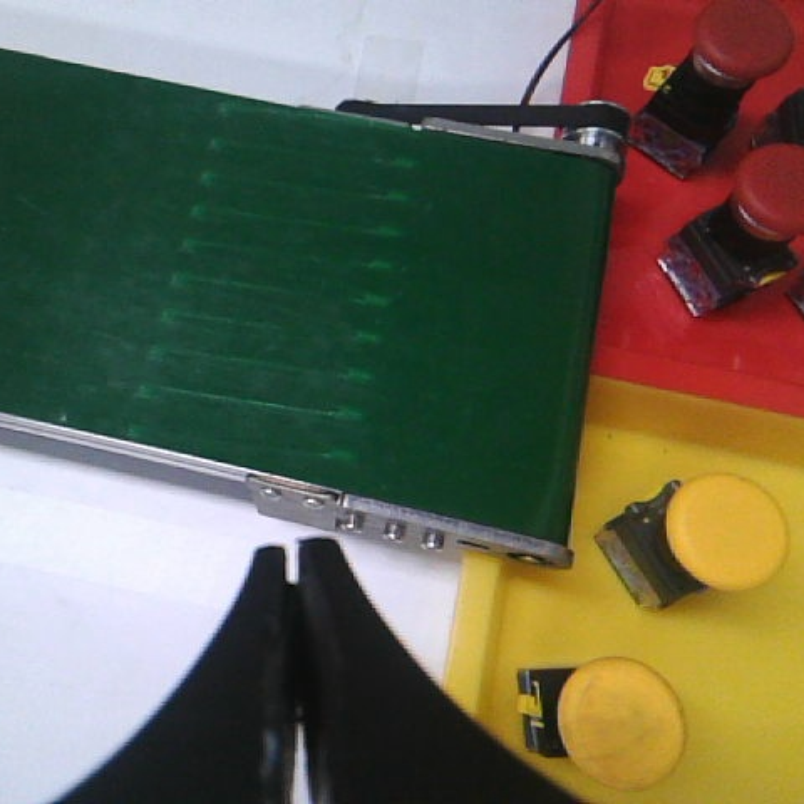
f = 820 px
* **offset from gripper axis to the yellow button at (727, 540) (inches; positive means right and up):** [5.4, -2.8]
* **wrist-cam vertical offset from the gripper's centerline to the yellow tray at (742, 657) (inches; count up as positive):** -5.7
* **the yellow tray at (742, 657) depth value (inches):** 12.9
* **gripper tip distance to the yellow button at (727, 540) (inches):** 8.1
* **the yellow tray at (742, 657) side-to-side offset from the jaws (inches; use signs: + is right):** 6.8
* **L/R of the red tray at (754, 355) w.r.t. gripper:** right
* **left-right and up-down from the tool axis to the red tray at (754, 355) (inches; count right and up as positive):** [7.8, -1.8]
